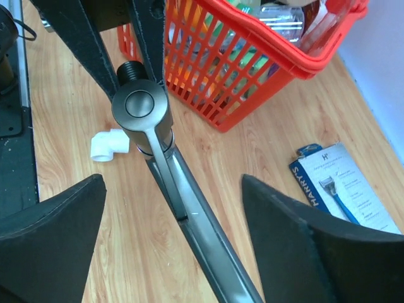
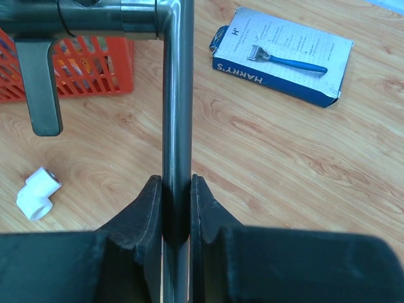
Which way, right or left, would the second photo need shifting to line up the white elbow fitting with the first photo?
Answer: right
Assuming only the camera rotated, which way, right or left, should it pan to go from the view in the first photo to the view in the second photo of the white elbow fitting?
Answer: right
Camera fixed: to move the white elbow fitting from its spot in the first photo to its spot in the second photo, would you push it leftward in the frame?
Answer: yes
